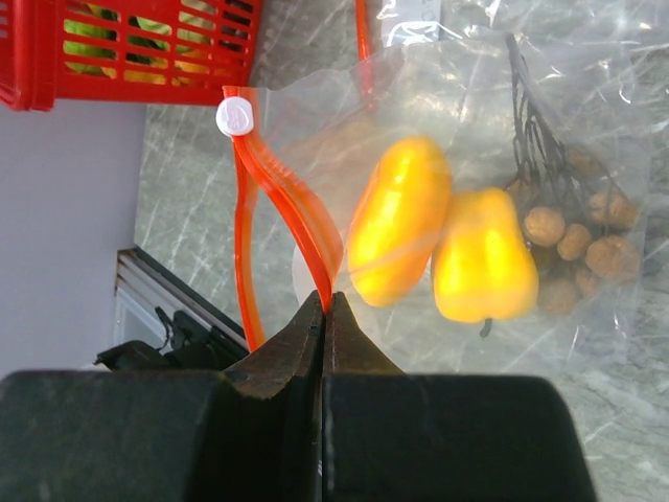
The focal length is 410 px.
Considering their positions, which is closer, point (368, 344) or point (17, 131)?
point (368, 344)

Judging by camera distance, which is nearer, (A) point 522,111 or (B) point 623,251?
(B) point 623,251

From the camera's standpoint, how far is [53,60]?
1.021ft

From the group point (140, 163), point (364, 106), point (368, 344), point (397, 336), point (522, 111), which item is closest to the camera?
point (368, 344)

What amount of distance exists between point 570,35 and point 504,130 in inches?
3.06

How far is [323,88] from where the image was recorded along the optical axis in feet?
1.375

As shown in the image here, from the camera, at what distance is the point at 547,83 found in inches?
12.15

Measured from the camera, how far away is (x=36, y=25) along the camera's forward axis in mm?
294

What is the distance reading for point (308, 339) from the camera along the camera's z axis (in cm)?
9.7

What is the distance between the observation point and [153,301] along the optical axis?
0.690 metres

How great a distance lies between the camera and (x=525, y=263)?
0.245 metres

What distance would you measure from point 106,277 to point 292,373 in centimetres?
79.0

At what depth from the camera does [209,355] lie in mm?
574

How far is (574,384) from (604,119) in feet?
0.662

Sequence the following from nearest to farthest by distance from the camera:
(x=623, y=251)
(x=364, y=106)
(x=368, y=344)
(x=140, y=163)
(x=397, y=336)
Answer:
(x=368, y=344) < (x=623, y=251) < (x=364, y=106) < (x=397, y=336) < (x=140, y=163)

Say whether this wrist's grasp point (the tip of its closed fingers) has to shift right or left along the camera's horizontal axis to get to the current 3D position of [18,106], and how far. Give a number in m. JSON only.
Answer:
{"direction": "left", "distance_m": 0.241}

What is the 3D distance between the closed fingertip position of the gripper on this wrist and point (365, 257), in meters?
0.104

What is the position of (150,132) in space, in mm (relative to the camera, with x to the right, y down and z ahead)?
(-305, -185, 647)

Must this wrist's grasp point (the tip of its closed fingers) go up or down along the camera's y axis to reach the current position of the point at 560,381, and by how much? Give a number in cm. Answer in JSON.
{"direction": "down", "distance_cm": 8.8}

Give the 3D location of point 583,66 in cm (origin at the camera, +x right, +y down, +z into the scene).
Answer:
(17.5, -13.2, 29.4)

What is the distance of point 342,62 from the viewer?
1.362ft

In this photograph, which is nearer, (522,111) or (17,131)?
(522,111)

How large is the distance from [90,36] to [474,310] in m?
0.366

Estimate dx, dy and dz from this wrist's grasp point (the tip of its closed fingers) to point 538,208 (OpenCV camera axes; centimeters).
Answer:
(14.7, -4.7, 14.6)

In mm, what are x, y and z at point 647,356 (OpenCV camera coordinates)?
(219, 77, 291)

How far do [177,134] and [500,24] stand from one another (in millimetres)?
463

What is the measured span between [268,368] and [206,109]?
547mm
